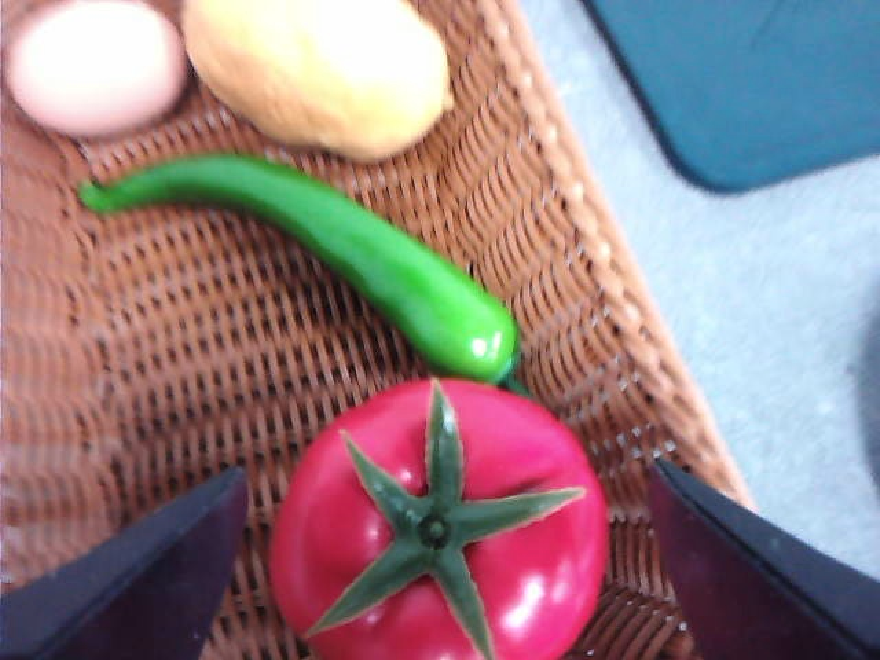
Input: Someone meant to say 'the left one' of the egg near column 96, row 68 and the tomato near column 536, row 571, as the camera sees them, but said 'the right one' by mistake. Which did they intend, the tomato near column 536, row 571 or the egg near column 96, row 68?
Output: The egg.
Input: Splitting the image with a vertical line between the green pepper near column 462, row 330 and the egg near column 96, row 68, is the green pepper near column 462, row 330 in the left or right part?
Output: Right.
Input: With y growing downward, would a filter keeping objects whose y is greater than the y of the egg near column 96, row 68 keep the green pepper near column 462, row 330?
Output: Yes.
